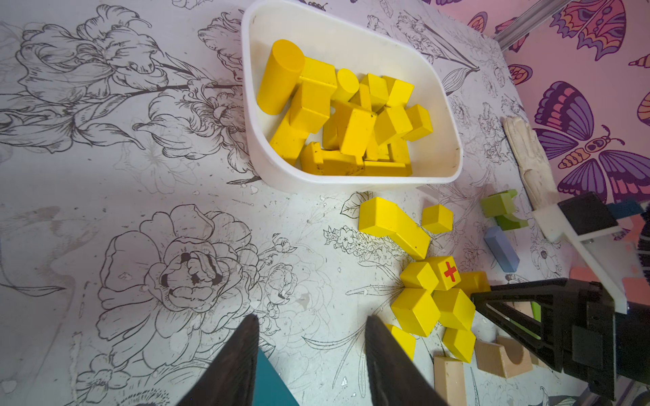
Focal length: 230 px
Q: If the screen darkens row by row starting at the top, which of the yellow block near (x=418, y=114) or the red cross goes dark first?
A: the yellow block
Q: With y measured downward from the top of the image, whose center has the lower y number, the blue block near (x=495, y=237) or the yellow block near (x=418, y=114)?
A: the yellow block
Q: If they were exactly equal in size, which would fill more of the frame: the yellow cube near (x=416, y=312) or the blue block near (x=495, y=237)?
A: the yellow cube
